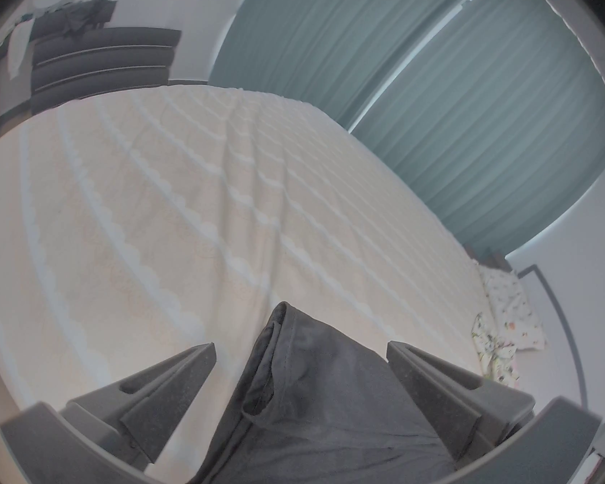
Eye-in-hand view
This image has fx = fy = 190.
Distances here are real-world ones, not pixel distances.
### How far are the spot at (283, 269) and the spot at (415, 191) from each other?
155.4cm

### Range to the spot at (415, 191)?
136.5cm

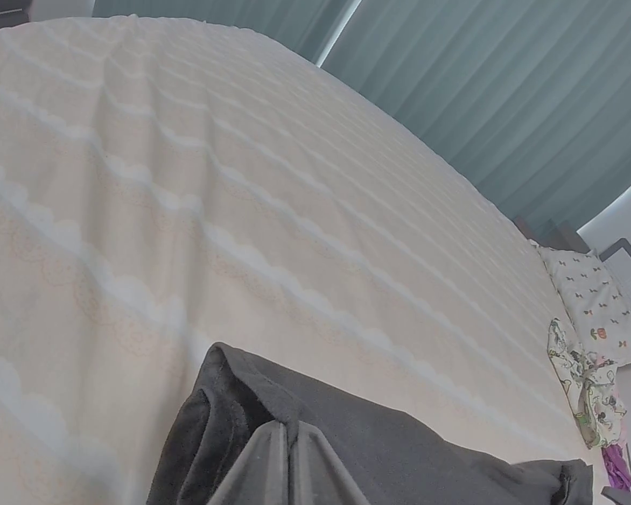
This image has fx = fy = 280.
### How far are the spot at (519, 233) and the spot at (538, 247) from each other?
15.6cm

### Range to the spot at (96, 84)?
22.4cm

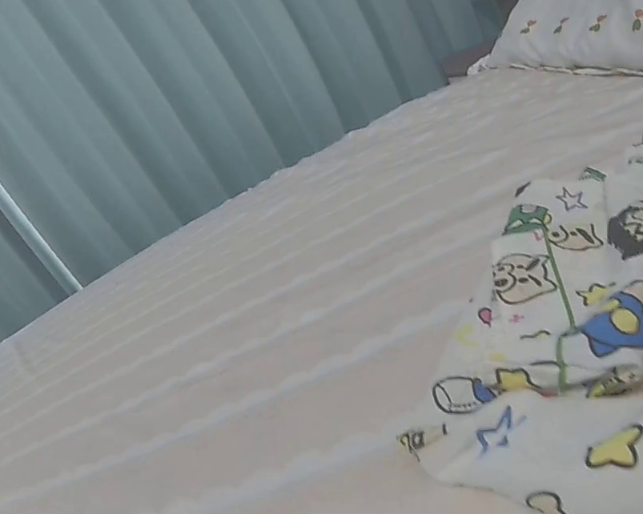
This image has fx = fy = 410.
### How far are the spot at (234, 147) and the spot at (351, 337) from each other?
112.0cm

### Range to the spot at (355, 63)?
128.4cm

